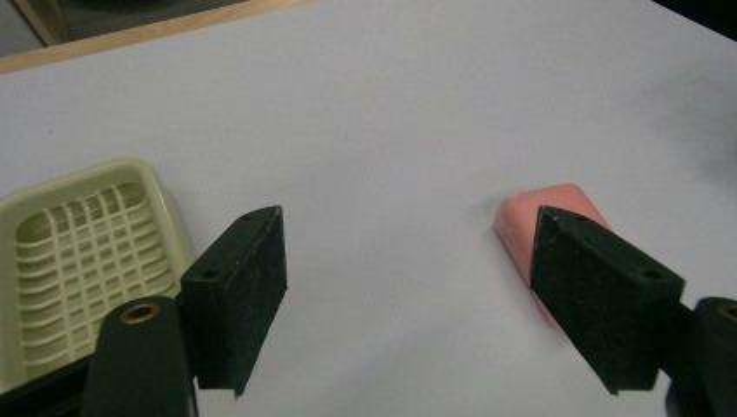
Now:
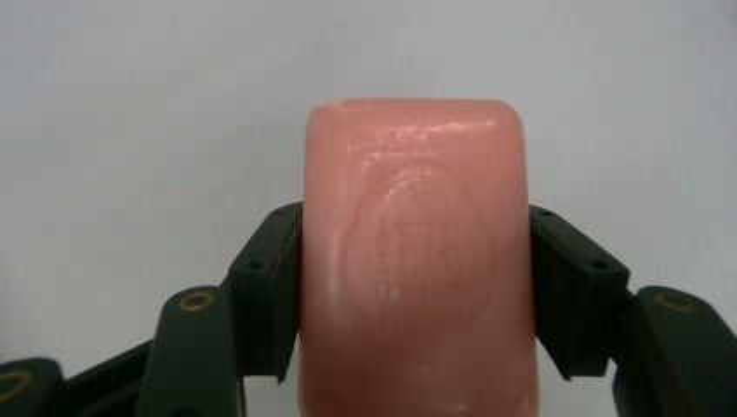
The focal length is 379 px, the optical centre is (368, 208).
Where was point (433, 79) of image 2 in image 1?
[506, 183]
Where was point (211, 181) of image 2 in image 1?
[366, 225]
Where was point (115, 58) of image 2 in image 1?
[309, 152]
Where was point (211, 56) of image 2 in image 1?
[367, 157]
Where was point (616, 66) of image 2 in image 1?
[622, 187]
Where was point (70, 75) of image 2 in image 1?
[281, 158]
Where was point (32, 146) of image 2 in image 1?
[254, 194]
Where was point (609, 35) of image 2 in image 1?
[615, 170]
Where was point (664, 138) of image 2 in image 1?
[663, 230]
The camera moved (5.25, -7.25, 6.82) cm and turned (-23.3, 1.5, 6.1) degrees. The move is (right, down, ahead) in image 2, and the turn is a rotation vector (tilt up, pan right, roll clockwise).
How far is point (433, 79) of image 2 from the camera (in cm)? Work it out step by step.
Same point in image 1: (506, 183)
Lens distortion: small
Corrected for the turn = (506, 183) rotated by (23.3, -1.5, -6.1) degrees = (499, -1)
Disparity in y = -1 - 79 = -80 px
Pixels from centre = -1 - 208 = -209 px
Depth = (focal length * move down - pixels from centre * move ahead) / disparity = (379 * (-7.25) - (-209) * 6.82) / (-80) = (-2747.75 - (-1425.38)) / (-80) = -1322.37 / (-80) = 16.5 cm
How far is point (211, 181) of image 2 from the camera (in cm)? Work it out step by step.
Same point in image 1: (366, 225)
Lens distortion: small
Corrected for the turn = (366, 225) rotated by (23.3, -1.5, -6.1) degrees = (349, 66)
Disparity in x = 349 - 211 = 138 px
Pixels from centre = 349 - 368 = -19 px
Depth = (focal length * move right - pixels from centre * move ahead) / disparity = (379 * 5.25 - (-19) * 6.82) / 138 = (1989.75 - (-129.58)) / 138 = 2119.33 / 138 = 15.4 cm
